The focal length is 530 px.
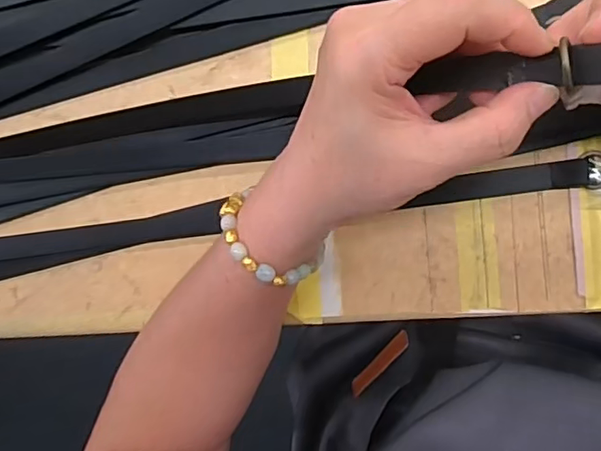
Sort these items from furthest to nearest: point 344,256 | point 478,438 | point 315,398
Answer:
point 315,398
point 344,256
point 478,438

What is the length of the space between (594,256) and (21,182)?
0.374 metres

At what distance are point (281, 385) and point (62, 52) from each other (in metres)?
0.387

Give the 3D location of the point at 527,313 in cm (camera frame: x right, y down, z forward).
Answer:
(13.8, 5.3, 31.2)

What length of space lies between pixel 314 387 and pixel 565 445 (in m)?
0.270

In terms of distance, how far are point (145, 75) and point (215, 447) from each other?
0.234 metres

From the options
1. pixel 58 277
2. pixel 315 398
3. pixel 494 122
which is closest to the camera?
pixel 494 122

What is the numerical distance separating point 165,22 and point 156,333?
0.185 m

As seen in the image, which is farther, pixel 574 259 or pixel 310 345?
pixel 310 345

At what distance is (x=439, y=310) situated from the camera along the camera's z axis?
0.328 meters

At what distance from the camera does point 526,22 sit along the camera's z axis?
17.6cm

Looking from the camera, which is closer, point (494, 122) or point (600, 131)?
point (494, 122)

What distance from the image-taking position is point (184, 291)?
1.005 ft

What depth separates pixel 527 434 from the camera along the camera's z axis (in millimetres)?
291

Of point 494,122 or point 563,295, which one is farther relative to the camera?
point 563,295

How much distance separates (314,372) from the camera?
1.709ft

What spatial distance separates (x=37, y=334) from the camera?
400 mm

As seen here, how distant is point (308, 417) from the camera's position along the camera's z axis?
51.7cm

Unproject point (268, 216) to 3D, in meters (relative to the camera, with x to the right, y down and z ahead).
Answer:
(-0.013, -0.005, 0.257)

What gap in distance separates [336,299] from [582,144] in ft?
0.585

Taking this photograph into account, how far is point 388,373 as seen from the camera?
44.7 centimetres

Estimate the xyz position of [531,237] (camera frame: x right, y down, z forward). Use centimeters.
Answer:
(14.0, 0.7, 30.6)

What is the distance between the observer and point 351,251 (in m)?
0.339
